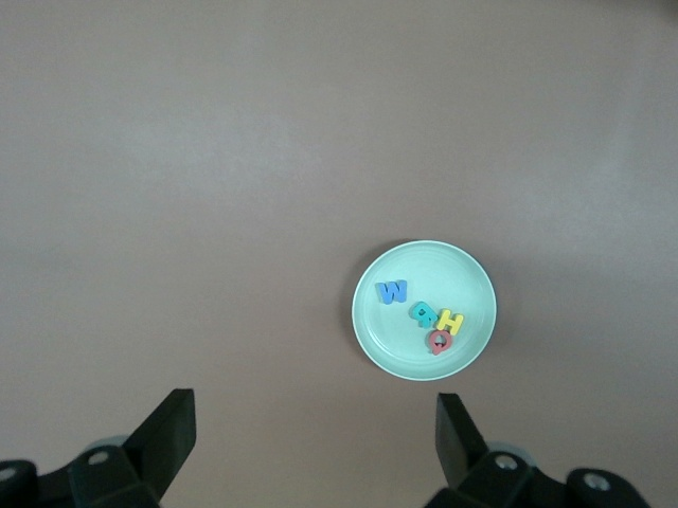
Depth order question: does the surface at (487, 483) come after the surface at (293, 102) going away from the camera? No.
How far apart, point to point, are the surface at (418, 19) and the surface at (293, 102)? Tell me briefly. Roughly 19.9cm.
Depth reading at the surface at (399, 220)? Tell me briefly. Looks like 57.9cm.
